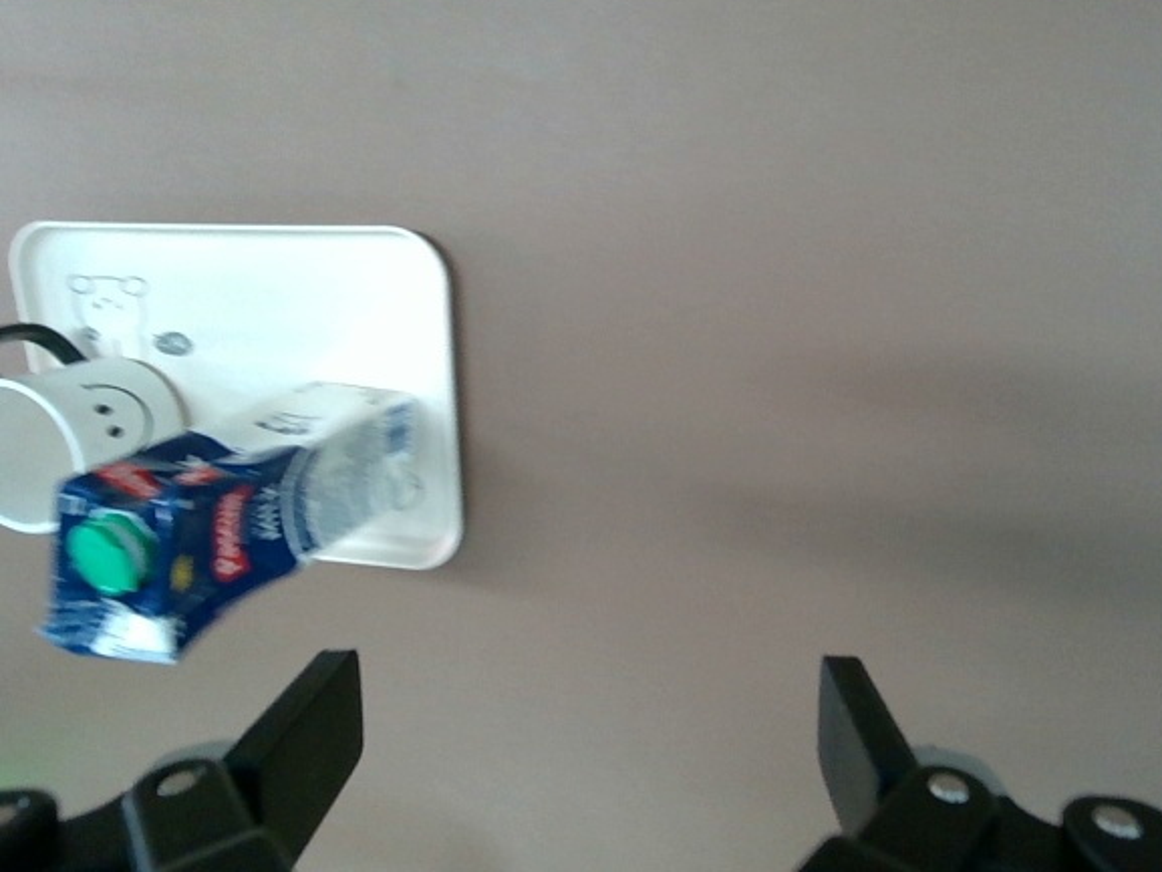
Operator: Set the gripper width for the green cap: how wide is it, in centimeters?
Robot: 3.3 centimetres
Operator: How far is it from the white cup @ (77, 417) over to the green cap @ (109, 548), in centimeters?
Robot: 19.0 centimetres
